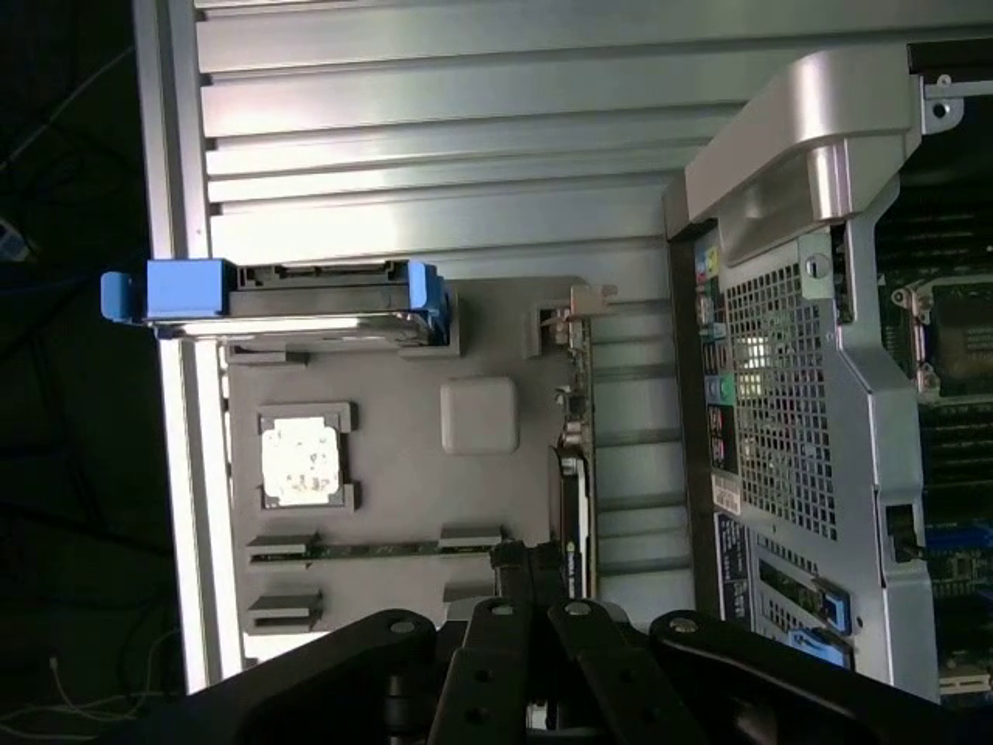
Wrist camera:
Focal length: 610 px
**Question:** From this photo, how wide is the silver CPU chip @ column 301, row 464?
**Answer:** roughly 1.7 inches

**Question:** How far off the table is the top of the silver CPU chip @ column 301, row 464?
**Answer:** roughly 0.8 inches

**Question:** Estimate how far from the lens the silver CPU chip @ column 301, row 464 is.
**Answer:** roughly 13.8 inches

